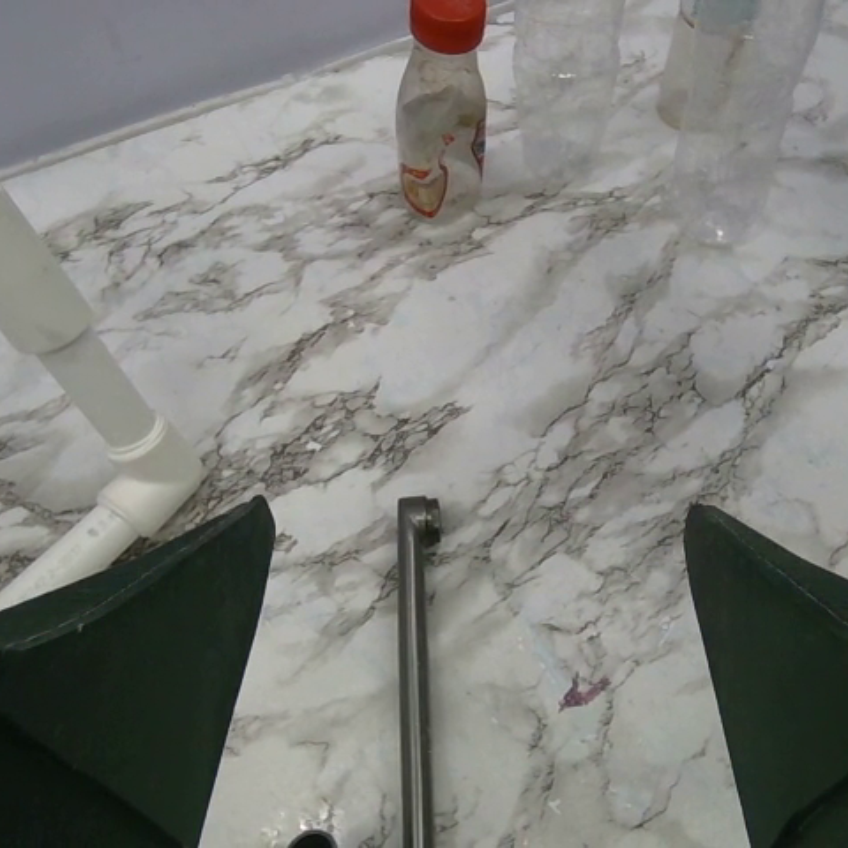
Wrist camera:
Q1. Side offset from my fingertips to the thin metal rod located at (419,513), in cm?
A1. Maybe 3.9 centimetres to the left.

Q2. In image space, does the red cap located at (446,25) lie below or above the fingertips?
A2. The red cap located at (446,25) appears above the fingertips in the photo.

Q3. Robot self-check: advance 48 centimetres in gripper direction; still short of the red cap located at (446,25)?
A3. Nope.

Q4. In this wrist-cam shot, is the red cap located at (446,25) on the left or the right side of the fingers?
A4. I'm going with left.

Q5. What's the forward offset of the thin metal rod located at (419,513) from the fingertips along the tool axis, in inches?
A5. Estimated 4.5 inches.

